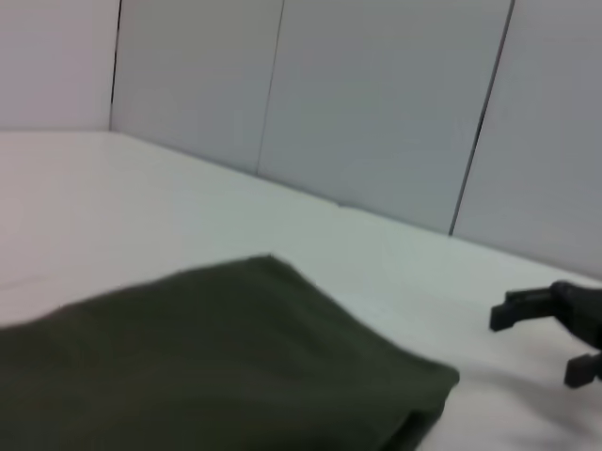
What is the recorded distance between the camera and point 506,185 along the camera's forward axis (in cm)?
86.2

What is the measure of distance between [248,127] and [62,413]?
79.2 centimetres

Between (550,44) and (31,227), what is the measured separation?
707mm

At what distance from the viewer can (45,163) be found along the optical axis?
2.894ft

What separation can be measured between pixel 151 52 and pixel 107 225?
1.928 feet

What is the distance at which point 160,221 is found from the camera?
0.71 meters

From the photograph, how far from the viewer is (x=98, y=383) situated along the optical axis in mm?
360

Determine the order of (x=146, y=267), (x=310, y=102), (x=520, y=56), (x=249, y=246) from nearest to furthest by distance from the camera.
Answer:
1. (x=146, y=267)
2. (x=249, y=246)
3. (x=520, y=56)
4. (x=310, y=102)

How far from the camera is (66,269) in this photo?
0.53 meters

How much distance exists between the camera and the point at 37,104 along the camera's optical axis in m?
1.07

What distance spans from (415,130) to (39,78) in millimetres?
681

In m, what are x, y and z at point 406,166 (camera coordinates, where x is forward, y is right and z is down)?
(0.929, 0.181, -0.101)

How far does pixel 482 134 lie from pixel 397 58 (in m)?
0.18

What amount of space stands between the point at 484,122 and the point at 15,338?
2.312 ft

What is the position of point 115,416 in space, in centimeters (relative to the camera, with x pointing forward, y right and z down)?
(33.1, -10.3, 10.8)

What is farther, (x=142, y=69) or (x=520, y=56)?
(x=142, y=69)

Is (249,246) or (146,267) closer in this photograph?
(146,267)

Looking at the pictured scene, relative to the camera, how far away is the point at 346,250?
74.0cm

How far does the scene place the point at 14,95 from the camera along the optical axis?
102.6cm

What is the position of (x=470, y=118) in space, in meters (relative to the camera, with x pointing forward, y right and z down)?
(0.868, 0.265, -0.167)

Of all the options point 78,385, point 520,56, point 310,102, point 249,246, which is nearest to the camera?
point 78,385

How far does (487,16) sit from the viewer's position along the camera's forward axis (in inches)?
32.73

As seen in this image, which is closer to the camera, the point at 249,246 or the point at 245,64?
the point at 249,246
